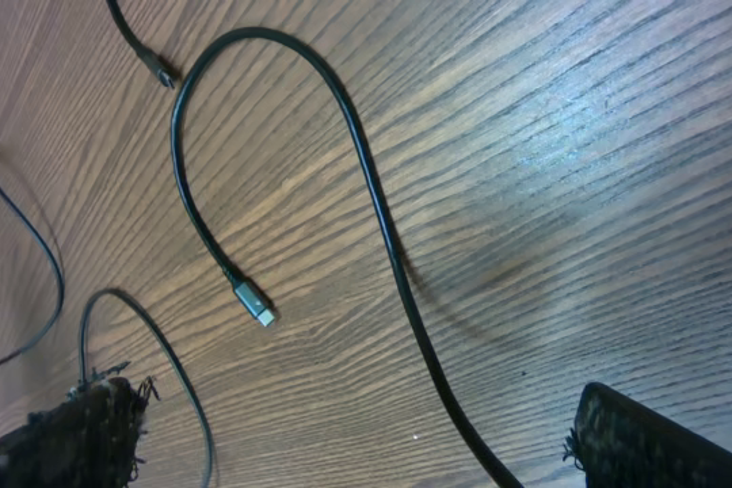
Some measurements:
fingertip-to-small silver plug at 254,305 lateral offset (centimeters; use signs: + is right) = -6.3
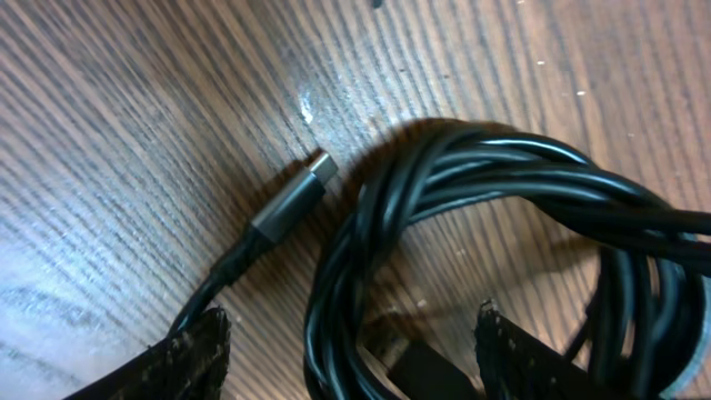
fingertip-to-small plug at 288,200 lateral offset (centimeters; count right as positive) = -1.8
